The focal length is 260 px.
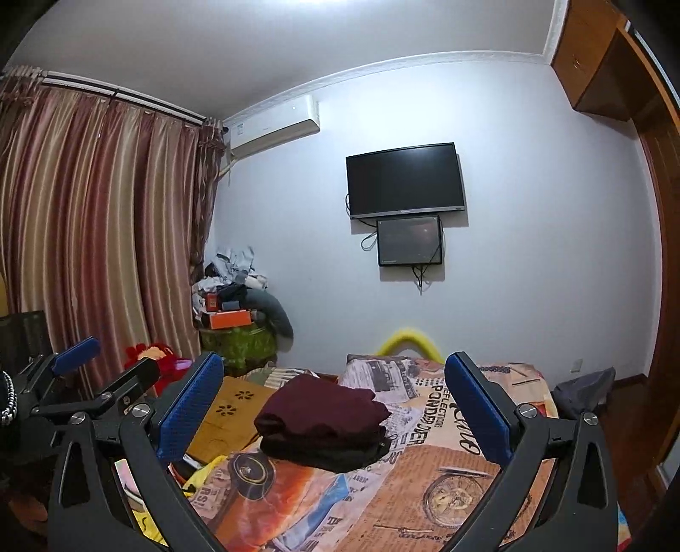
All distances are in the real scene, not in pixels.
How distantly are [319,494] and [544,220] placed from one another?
5.659 feet

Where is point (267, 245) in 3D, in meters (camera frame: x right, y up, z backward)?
(-0.511, 0.307, -1.995)

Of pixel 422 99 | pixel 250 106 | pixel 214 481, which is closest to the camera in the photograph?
pixel 214 481

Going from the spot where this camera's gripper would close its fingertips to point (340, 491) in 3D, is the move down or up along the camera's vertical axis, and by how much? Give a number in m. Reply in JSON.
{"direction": "down", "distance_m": 0.380}

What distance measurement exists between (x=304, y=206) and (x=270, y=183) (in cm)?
39.2

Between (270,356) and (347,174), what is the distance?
4.689 ft

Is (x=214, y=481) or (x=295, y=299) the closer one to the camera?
(x=214, y=481)

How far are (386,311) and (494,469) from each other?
131.6 cm

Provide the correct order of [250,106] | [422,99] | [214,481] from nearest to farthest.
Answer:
[214,481], [422,99], [250,106]

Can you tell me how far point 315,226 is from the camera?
5.954ft

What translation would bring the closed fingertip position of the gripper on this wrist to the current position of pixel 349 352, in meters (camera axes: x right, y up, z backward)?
(0.112, -0.433, -1.663)

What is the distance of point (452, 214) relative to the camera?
1.437 metres

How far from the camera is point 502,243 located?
1325 millimetres

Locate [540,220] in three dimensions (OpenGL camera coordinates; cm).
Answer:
(125.4, 38.8, -119.9)

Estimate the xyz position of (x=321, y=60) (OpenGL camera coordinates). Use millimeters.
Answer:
(-87, 1604, -1372)

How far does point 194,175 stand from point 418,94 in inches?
73.92

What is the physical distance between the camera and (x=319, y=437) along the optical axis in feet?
1.595

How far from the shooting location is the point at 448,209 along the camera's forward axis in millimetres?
1384

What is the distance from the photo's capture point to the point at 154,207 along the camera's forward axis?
1549 millimetres

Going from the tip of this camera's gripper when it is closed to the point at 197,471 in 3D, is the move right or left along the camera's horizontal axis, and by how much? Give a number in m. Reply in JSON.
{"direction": "left", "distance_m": 0.315}

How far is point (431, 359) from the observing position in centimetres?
153.2

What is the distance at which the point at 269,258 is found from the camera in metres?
1.998

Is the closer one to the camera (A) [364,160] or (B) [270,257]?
(A) [364,160]

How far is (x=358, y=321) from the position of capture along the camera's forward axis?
68.88 inches

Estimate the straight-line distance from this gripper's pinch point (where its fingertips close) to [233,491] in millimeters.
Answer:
487

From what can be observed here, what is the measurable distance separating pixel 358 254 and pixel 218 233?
4.403 ft
